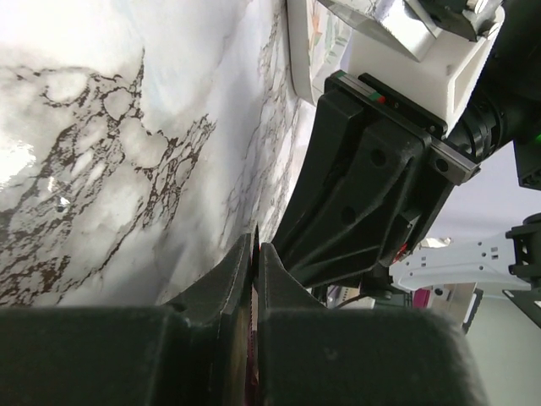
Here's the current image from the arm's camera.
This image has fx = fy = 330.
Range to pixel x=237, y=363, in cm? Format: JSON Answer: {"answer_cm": 9.0}
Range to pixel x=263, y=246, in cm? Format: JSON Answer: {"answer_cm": 13.6}
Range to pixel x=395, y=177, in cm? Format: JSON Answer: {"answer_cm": 13.4}
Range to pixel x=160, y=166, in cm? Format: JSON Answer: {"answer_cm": 12.6}
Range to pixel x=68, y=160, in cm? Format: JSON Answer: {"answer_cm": 8.7}
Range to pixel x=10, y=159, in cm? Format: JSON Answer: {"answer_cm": 7.3}
